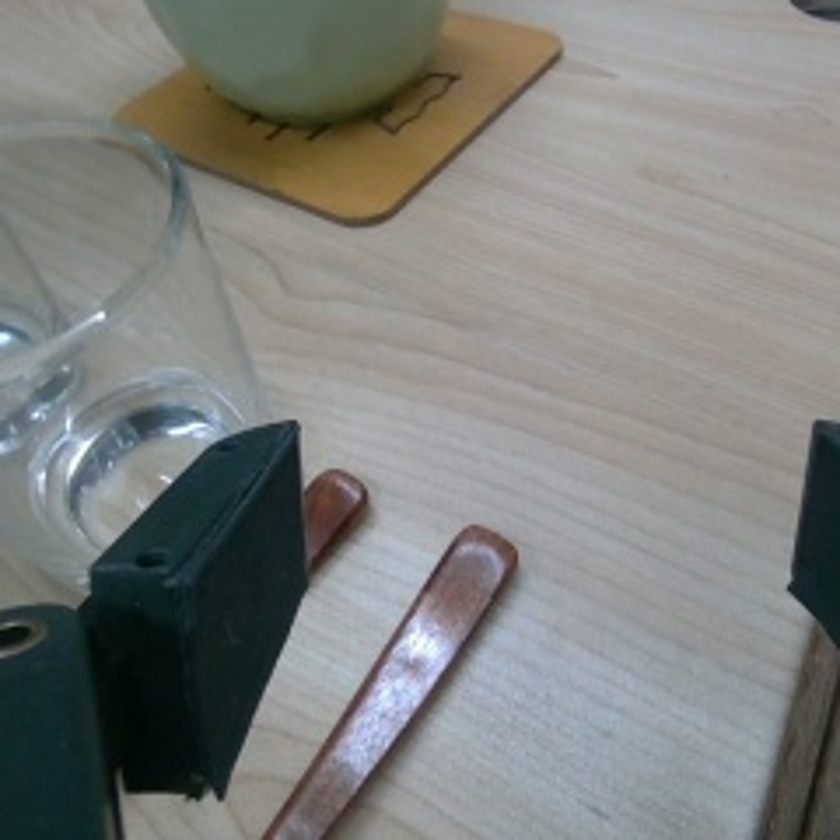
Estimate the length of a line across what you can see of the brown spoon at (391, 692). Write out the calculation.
Real span ≈ 1.2 cm
Edges: (369, 677), (415, 709)
Span in the image = sqrt((415 - 369)^2 + (709 - 677)^2) = 56 px
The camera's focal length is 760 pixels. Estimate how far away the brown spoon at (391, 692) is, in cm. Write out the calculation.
Depth = focal length * real span / span in the image = 760 * 1.2 / 56 = 16.3 cm
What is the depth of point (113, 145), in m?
0.151
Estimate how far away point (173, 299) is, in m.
0.134
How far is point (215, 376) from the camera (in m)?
0.172
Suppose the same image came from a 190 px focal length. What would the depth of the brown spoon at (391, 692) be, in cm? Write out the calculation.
Depth = focal length * real span / span in the image = 190 * 1.2 / 56 = 4.1 cm
